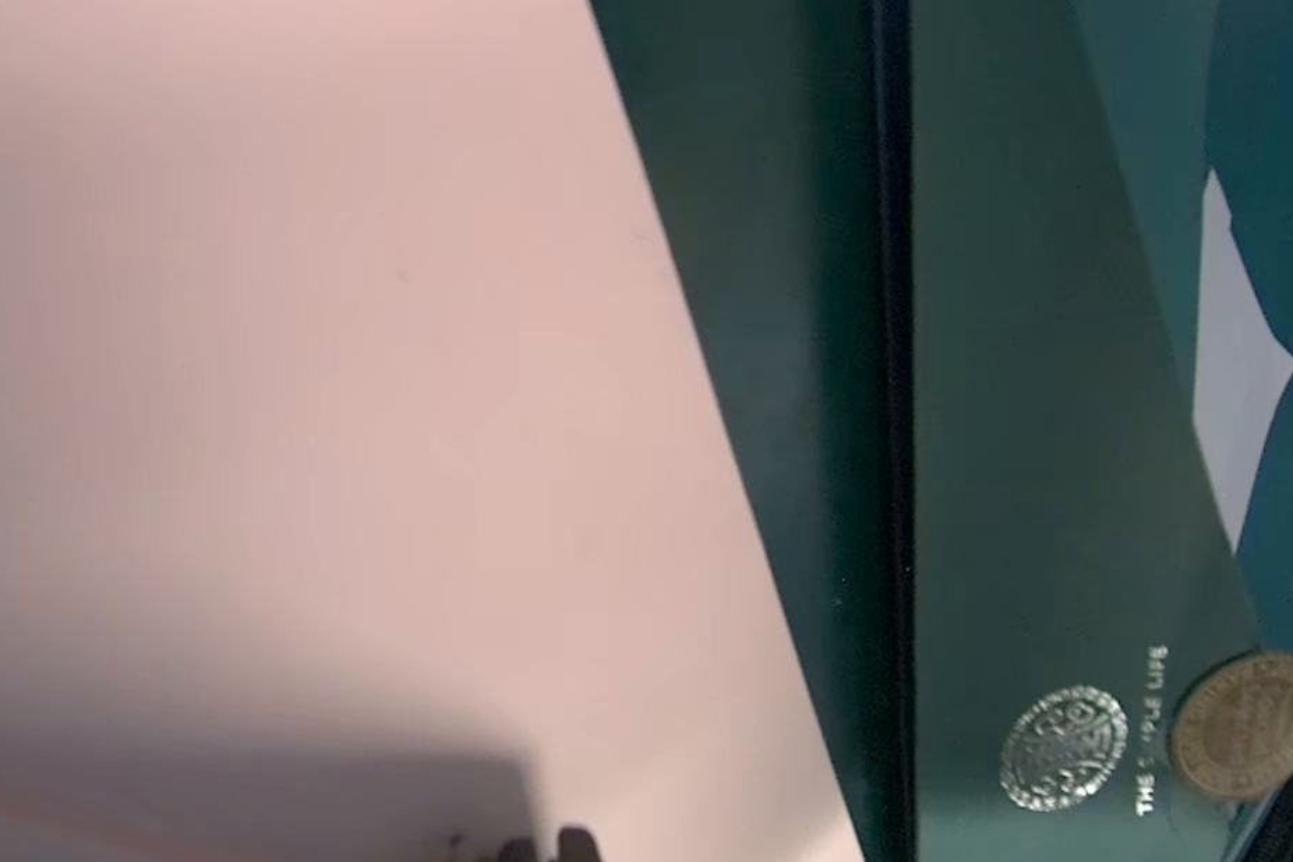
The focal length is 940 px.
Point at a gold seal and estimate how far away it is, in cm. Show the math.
Position in the image: (1247, 730)
Endpoints: (1222, 799), (1274, 651)
Apparent size = √((1274 - 1222)² + (799 - 651)²) = 157 px
Actual size ≈ 2.5 cm
Distance from the camera = focal length × actual size / apparent size = 940 × 2.5 / 157 = 15.0 cm
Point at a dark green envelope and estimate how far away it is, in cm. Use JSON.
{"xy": [1060, 21], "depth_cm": 11.3}
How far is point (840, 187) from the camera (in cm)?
11.5
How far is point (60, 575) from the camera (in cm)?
6.5
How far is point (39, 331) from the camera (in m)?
0.06
